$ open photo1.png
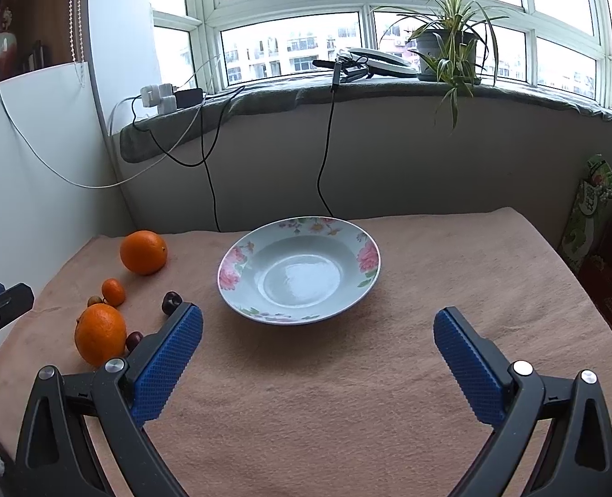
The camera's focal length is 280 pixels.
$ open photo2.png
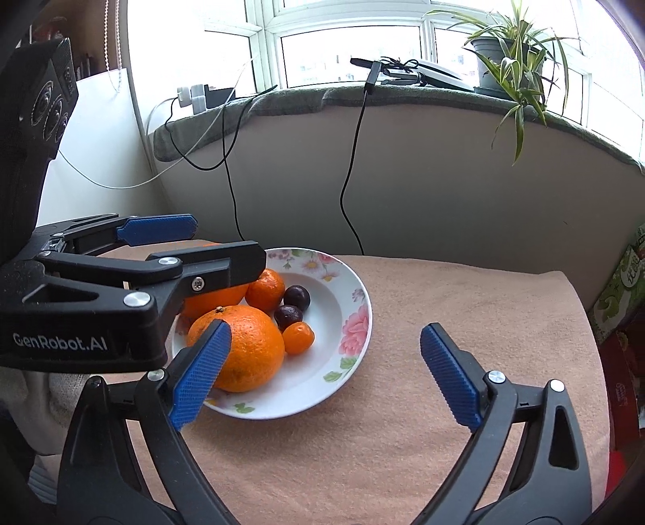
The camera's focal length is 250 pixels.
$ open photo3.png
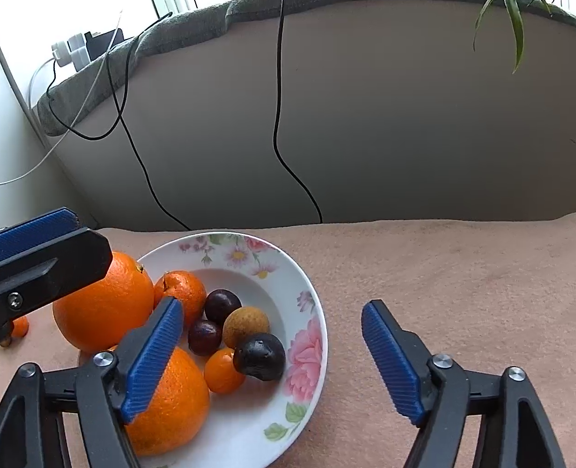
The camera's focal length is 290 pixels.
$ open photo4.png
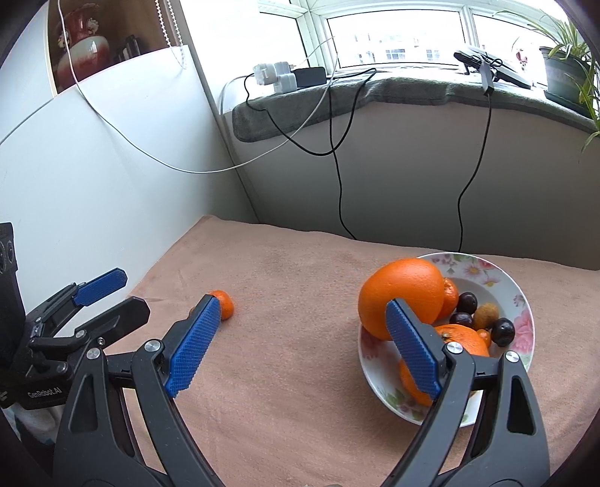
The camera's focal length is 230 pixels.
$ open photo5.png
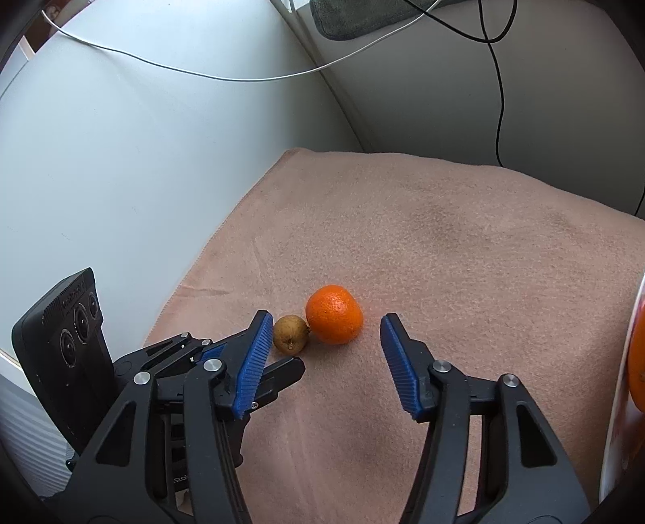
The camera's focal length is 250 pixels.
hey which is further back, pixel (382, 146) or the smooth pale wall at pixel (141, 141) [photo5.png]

pixel (382, 146)

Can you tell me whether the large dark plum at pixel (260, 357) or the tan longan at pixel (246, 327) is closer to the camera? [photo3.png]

the large dark plum

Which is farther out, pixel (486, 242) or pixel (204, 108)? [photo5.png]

pixel (204, 108)

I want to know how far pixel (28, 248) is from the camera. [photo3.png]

98 mm

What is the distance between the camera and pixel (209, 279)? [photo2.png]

85 mm

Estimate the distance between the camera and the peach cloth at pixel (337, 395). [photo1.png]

200 mm

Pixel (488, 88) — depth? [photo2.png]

275 mm

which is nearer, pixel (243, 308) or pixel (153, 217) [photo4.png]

pixel (243, 308)

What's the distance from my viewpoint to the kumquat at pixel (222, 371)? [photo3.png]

143 mm

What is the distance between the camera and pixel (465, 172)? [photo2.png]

320 mm

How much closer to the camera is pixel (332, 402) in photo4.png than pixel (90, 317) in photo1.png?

58 mm

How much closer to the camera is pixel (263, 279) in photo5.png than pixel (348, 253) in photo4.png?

79 mm

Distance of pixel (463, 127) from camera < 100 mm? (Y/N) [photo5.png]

N

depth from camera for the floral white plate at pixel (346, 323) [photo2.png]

196 mm

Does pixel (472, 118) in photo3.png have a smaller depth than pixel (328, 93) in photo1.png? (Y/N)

Y

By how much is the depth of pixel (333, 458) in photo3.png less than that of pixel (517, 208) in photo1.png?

407 mm

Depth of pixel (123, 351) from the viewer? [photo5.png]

227 mm

